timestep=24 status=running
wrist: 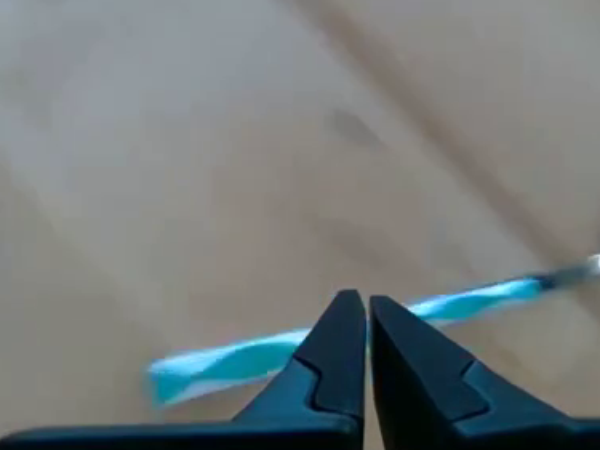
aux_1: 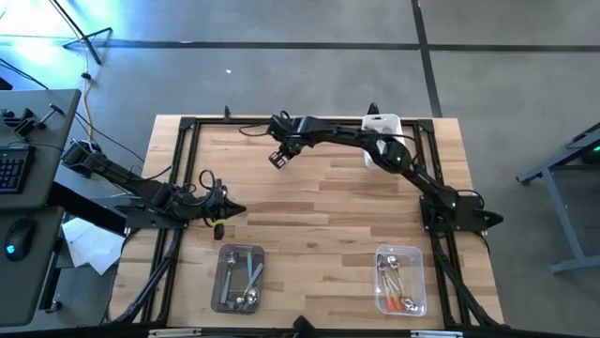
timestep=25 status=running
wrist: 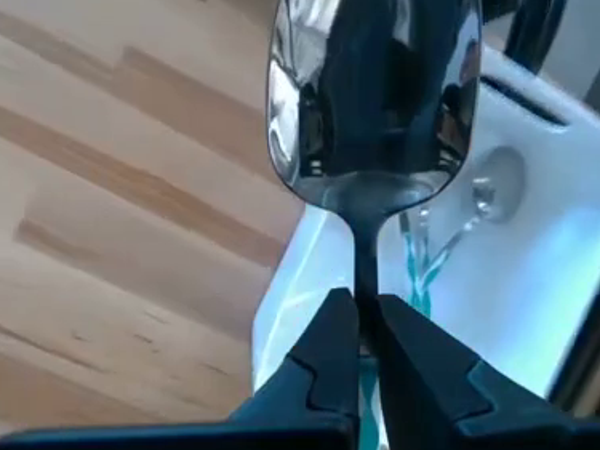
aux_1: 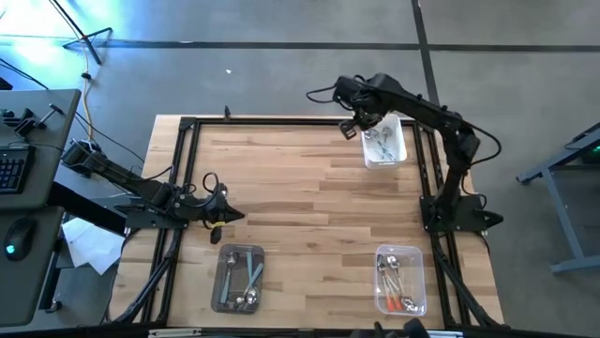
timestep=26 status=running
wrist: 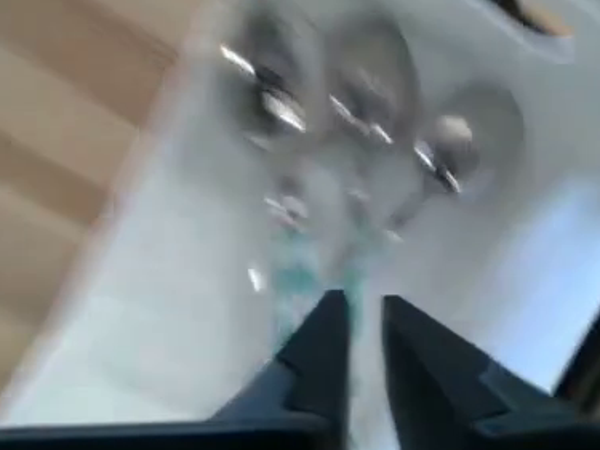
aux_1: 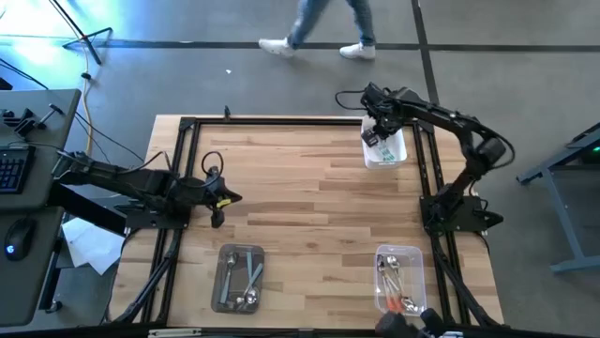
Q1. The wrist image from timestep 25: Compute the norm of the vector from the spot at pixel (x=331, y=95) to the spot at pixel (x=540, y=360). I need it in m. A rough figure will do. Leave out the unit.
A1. 0.23

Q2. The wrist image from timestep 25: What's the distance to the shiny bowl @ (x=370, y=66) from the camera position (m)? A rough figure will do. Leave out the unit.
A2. 0.09

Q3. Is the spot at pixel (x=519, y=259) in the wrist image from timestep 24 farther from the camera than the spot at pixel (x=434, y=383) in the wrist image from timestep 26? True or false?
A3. True.

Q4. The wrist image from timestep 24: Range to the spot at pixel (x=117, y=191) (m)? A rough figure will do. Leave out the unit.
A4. 0.15

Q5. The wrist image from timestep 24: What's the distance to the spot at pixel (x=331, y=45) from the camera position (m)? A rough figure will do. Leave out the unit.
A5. 0.14

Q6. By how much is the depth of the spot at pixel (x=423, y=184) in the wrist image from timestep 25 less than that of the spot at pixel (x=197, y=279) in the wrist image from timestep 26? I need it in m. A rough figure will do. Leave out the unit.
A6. 0.11

